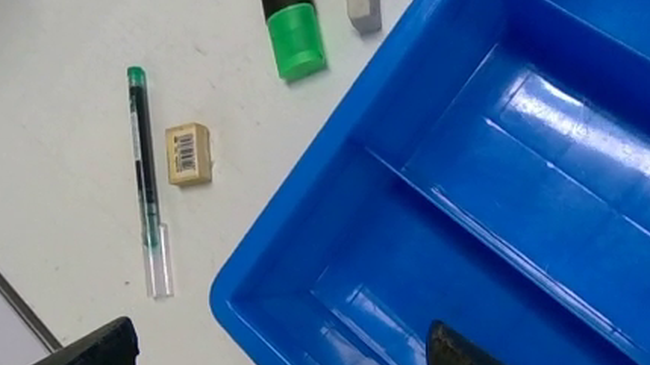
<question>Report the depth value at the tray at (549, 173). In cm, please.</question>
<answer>26.7 centimetres or so.</answer>
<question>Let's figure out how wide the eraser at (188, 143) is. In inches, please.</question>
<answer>1.0 inches or so.</answer>
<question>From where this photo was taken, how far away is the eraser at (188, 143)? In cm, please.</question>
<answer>It's 33.7 centimetres away.</answer>
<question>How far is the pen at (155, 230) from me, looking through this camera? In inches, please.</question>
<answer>About 14.0 inches from the camera.</answer>
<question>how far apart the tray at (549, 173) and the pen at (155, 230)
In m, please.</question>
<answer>0.220 metres</answer>
